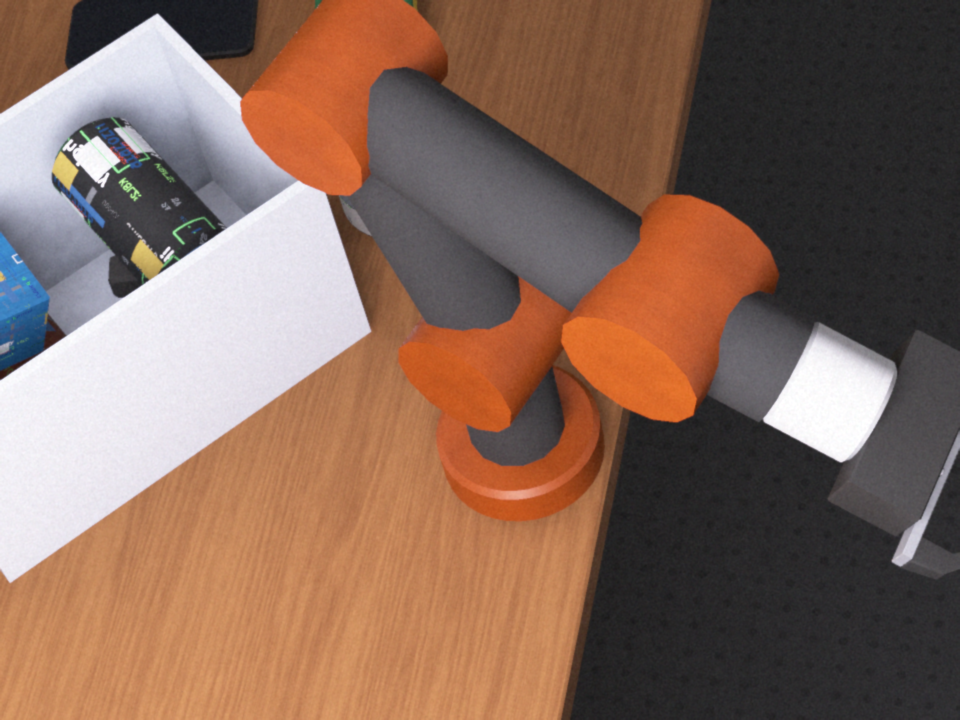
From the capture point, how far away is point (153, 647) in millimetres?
1603

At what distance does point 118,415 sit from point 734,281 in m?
0.49

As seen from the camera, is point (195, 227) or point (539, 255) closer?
point (539, 255)

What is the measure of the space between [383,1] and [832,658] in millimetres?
1040

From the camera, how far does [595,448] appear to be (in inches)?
63.07

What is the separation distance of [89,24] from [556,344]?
0.59 metres

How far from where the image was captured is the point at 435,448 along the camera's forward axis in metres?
1.66

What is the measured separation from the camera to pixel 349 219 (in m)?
1.77

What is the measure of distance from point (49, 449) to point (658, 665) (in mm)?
824

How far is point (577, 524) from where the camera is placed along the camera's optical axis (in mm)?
1606

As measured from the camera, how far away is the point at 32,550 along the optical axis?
1642mm

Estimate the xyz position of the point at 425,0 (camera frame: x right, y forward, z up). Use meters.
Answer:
(-0.042, 1.895, 0.275)

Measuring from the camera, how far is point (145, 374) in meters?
1.60

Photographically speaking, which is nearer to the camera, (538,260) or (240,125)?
(538,260)

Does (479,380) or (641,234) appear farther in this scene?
(479,380)

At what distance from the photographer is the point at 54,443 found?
62.49 inches

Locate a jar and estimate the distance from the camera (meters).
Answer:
[131,197], 1.619 meters

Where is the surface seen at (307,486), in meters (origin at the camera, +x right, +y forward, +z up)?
(-0.115, 1.656, -0.085)
